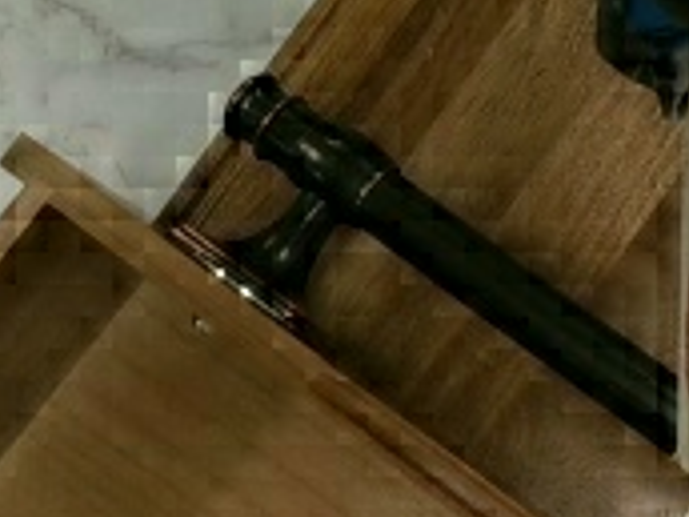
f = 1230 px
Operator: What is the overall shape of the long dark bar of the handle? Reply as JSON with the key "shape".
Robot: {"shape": "cylinder"}
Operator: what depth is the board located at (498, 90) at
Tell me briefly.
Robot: 18.5 in, roughly.
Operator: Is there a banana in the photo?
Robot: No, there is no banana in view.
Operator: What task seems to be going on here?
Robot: The robot or gripper seems to be opening or closing a wooden drawer.
